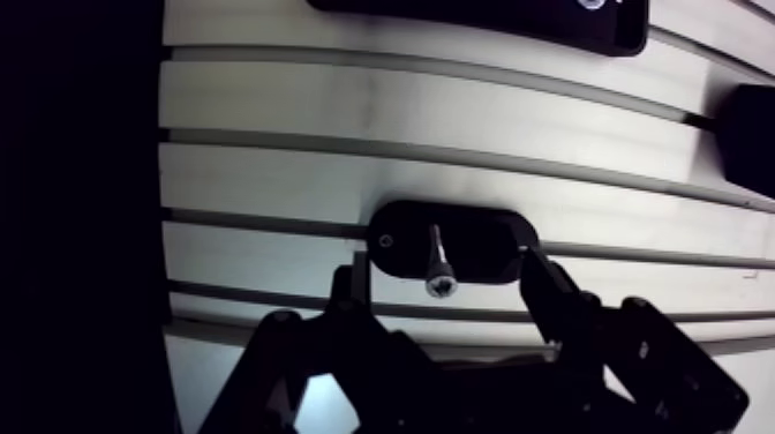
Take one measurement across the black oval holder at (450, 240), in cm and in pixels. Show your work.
Real size ≈ 9.0 cm
Opposite edges: (364, 236), (518, 250)
Size in pixels = √((518 − 364)² + (250 − 236)²) = 155 px
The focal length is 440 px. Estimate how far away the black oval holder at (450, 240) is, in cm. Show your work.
Distance = focal length × real size / size in pixels = 440 × 9.0 / 155 = 25.5 cm
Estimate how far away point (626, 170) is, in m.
0.25
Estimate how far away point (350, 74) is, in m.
0.23
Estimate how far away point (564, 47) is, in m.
0.23
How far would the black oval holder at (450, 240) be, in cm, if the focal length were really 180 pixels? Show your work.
Distance = focal length × real size / size in pixels = 180 × 9.0 / 155 = 10.5 cm
